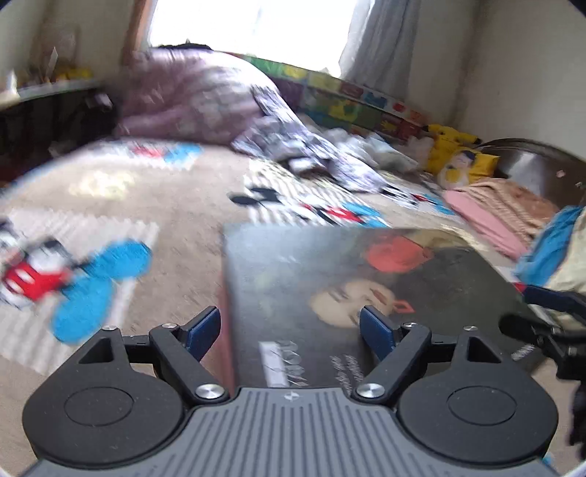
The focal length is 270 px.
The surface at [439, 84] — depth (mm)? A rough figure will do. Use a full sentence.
The distance from the camera to the surface at [439, 84] comes out to 1450 mm.

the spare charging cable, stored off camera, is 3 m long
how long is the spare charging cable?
3 m

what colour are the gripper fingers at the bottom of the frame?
black

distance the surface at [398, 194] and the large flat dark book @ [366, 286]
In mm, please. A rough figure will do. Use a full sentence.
The distance of the surface at [398, 194] from the large flat dark book @ [366, 286] is about 860 mm.

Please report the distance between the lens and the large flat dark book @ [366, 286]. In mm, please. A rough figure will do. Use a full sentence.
The range from the camera to the large flat dark book @ [366, 286] is 176 mm.

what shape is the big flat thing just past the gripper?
It's rectangular.

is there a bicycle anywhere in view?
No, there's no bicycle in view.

